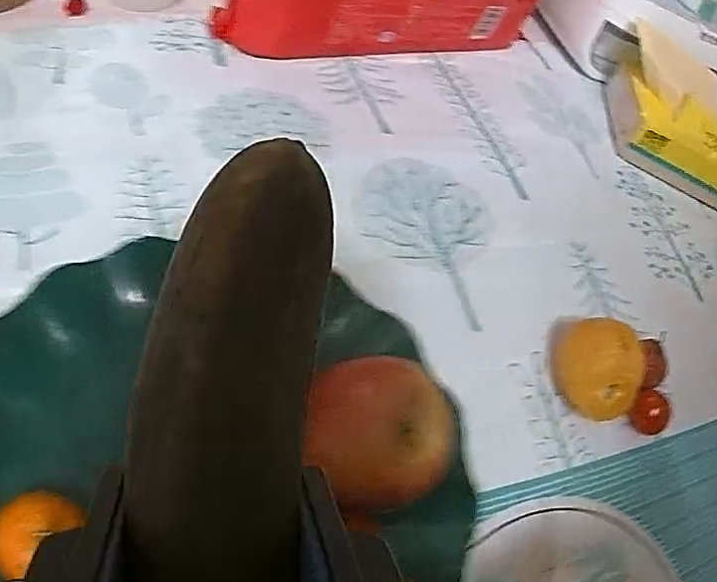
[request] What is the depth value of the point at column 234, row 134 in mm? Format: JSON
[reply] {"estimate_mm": 377}
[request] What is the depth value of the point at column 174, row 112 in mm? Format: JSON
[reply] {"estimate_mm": 376}
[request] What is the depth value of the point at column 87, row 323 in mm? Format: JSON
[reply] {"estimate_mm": 266}
